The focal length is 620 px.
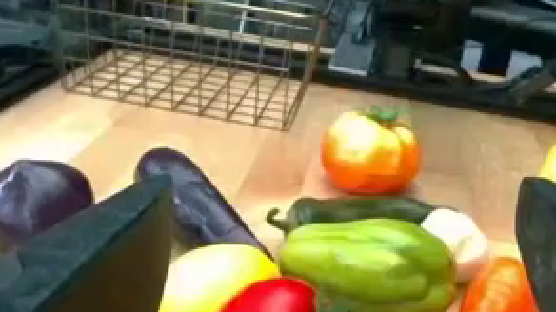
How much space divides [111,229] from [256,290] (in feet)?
0.678

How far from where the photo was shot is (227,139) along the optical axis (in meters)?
0.550

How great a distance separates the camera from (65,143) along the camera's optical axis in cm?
50.9

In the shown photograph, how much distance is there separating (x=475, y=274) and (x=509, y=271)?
1.07 inches

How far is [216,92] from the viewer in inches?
25.43

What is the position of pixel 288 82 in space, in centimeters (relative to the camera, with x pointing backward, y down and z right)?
(-69.5, -8.4, 1.2)

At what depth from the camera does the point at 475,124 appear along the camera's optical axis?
2.156ft

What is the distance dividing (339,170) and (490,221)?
12.3 cm

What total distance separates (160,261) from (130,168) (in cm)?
39.8

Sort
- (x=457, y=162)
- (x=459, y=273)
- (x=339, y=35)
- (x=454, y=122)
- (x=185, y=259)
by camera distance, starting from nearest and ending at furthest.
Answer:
1. (x=185, y=259)
2. (x=459, y=273)
3. (x=457, y=162)
4. (x=454, y=122)
5. (x=339, y=35)

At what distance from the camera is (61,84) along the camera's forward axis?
61.3 cm

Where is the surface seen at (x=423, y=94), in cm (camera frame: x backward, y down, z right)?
(-72.7, -7.4, 17.4)

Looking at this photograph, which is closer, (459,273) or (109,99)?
(459,273)

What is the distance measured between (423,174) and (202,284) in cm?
28.4

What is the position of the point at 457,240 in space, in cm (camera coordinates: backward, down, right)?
(-38.8, 5.2, 11.2)

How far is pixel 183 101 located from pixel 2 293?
55.7 centimetres

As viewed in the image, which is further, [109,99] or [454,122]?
[454,122]

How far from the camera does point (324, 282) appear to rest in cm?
35.2

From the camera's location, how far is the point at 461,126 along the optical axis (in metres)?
0.647

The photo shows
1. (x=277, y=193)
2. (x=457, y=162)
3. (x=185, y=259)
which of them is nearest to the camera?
(x=185, y=259)

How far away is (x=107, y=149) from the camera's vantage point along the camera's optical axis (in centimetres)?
50.8

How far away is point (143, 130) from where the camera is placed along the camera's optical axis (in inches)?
21.60

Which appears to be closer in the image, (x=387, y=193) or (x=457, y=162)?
(x=387, y=193)
